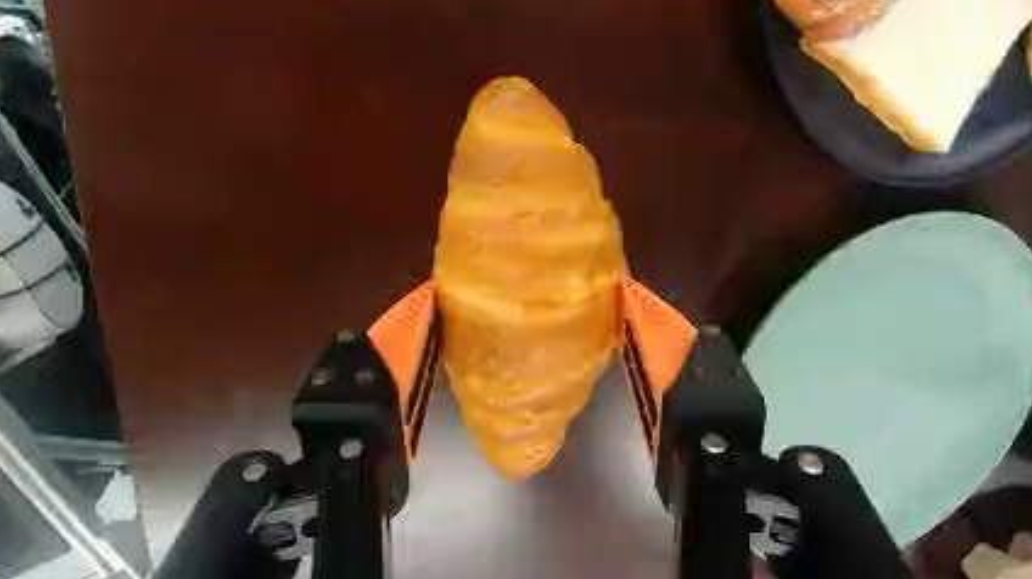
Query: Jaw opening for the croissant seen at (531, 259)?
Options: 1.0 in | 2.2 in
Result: 2.2 in
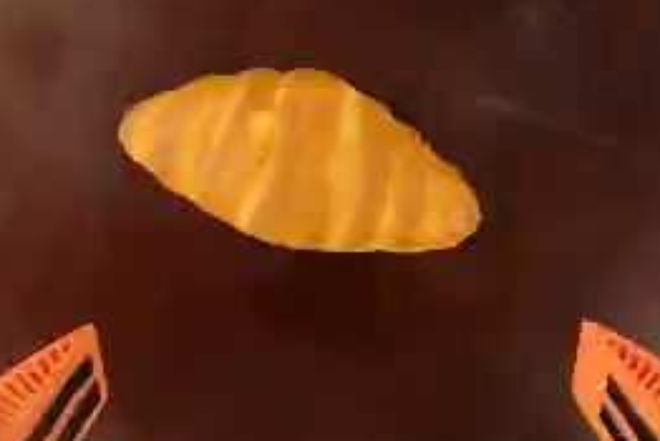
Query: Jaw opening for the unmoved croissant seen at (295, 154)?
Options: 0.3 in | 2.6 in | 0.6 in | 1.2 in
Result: 2.6 in
